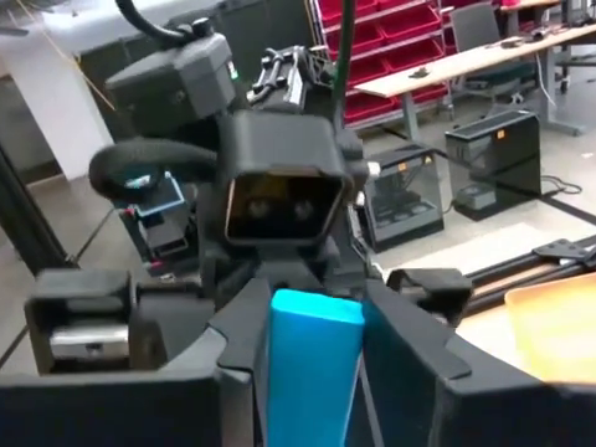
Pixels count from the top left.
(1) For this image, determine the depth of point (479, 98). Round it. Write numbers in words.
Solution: four hundred eighteen centimetres
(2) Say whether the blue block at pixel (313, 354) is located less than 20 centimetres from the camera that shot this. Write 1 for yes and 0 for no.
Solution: 1
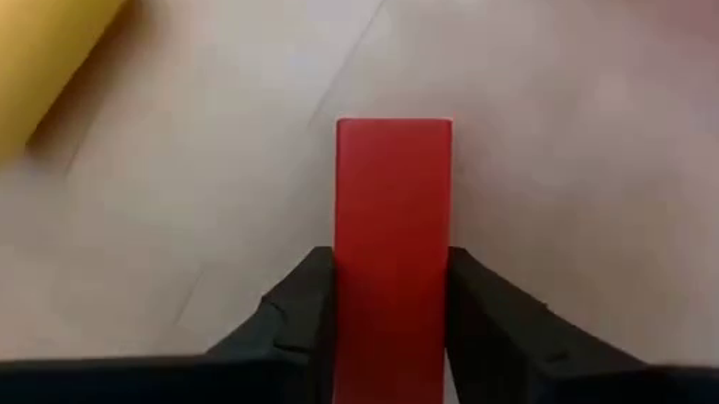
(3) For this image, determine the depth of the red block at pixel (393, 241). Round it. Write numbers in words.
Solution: ten centimetres
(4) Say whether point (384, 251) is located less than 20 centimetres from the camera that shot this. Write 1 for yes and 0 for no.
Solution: 1
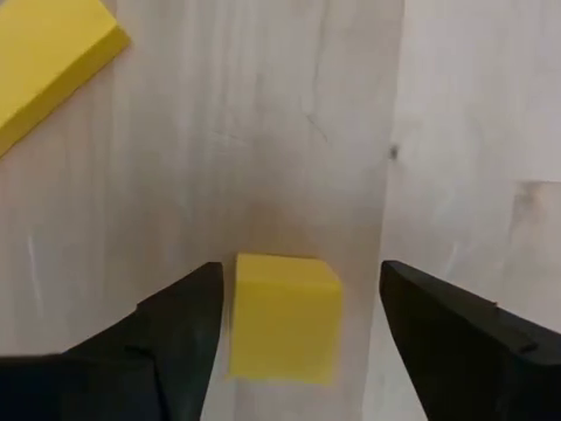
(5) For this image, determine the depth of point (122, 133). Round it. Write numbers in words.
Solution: twelve centimetres
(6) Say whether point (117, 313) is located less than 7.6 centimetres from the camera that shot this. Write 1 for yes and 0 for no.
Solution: 0
